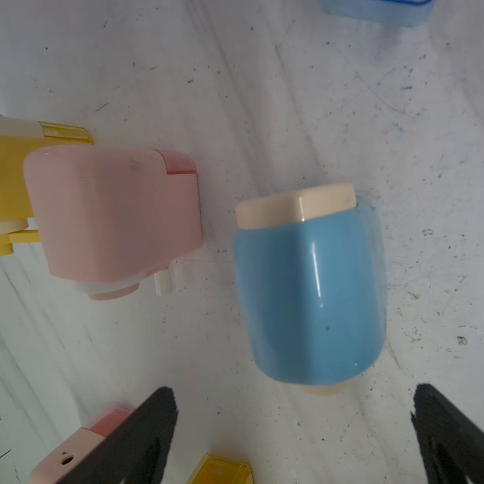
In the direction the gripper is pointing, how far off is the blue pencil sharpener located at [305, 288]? 0.4 in
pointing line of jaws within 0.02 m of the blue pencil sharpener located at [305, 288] nope
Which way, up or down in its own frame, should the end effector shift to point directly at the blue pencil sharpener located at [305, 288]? up
